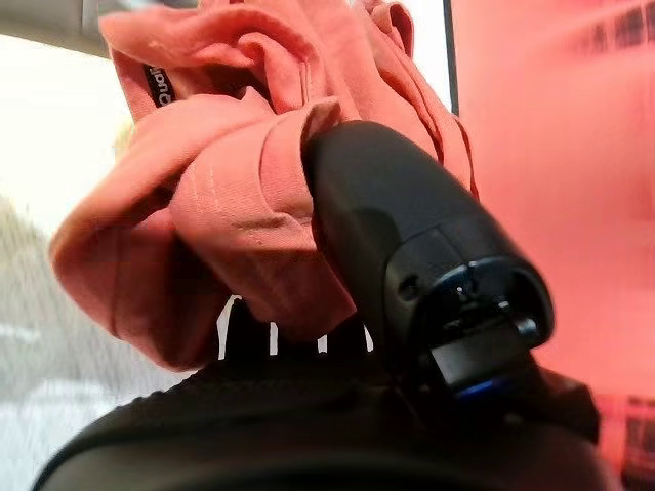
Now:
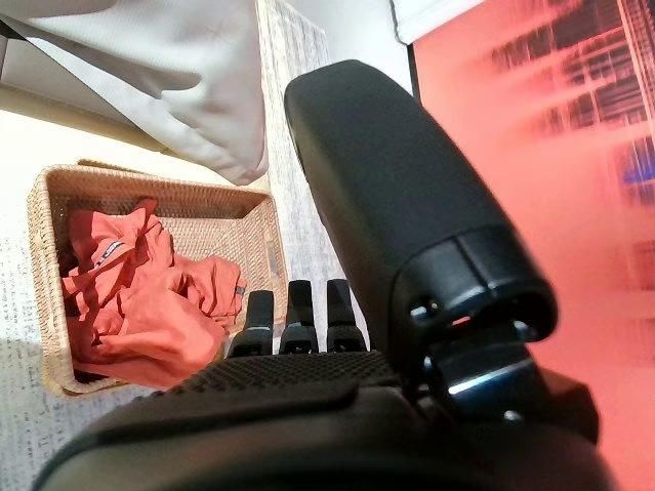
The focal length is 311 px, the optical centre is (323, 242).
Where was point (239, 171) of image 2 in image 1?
hidden
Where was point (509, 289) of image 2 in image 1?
on the gripper
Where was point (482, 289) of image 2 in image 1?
on the gripper
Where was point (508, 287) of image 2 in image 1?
on the gripper
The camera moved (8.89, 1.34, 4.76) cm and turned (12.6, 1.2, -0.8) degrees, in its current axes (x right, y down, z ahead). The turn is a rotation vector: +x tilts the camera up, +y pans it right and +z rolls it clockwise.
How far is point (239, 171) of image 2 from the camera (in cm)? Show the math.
Same point in image 1: hidden, so can't triangulate
Estimated depth ≈ 74.2 cm
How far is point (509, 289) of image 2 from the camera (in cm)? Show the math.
Same point in image 1: it moves with the camera, so can't triangulate
Estimated depth ≈ 5.3 cm
